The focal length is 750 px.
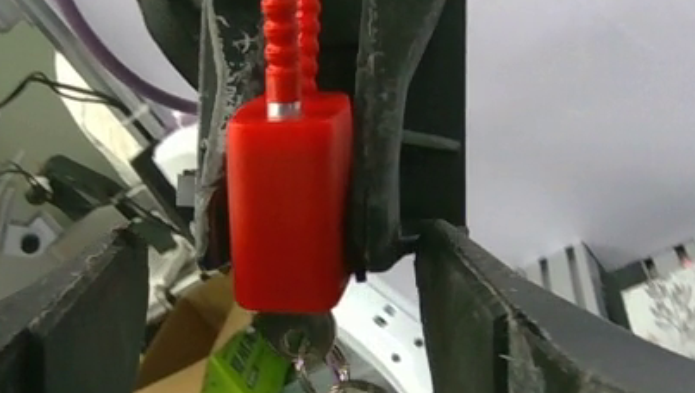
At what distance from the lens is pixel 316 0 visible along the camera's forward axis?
12.9cm

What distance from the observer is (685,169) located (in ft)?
2.390

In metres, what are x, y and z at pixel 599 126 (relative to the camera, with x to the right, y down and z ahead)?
(0.235, -0.067, 0.719)

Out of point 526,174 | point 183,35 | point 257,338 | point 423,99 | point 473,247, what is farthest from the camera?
point 257,338

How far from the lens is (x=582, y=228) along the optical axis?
0.779 meters

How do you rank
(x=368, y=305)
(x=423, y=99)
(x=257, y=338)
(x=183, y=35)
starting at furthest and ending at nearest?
(x=257, y=338) → (x=368, y=305) → (x=183, y=35) → (x=423, y=99)

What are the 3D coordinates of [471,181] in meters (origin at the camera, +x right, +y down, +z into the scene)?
(0.124, -0.016, 0.769)

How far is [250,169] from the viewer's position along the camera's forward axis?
0.110 meters

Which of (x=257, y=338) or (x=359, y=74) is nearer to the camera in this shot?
(x=359, y=74)

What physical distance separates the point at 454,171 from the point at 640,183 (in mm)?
609

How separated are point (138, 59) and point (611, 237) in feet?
1.677

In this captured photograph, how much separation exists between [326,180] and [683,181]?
27.67 inches

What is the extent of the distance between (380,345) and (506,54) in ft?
1.066

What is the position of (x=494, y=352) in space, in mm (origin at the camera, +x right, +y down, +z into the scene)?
(18, 19, 96)

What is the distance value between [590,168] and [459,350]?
26.19 inches

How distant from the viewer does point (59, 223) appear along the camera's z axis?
92.7cm

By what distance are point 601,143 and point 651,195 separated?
2.96 inches

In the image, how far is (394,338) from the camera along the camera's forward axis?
0.501 meters

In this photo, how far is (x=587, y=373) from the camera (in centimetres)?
7.6

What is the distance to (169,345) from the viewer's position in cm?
97.0

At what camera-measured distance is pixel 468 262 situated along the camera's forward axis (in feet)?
0.382

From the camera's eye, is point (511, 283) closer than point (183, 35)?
Yes

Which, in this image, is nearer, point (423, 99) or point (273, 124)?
point (273, 124)
